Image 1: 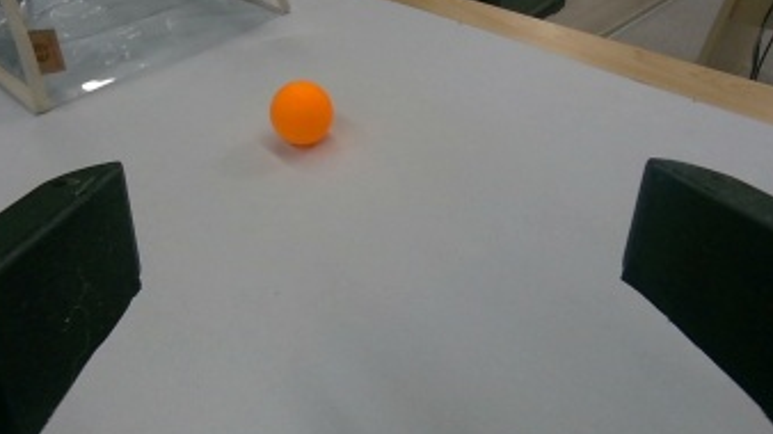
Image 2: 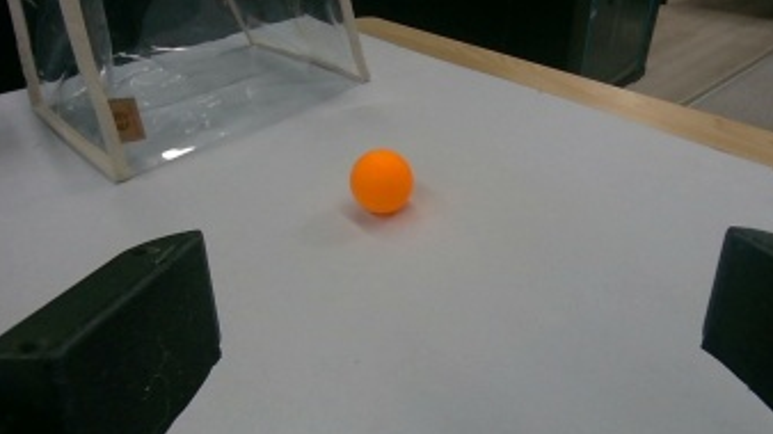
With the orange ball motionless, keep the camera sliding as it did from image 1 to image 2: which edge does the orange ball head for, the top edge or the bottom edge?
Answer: the bottom edge
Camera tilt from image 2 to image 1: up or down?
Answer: down
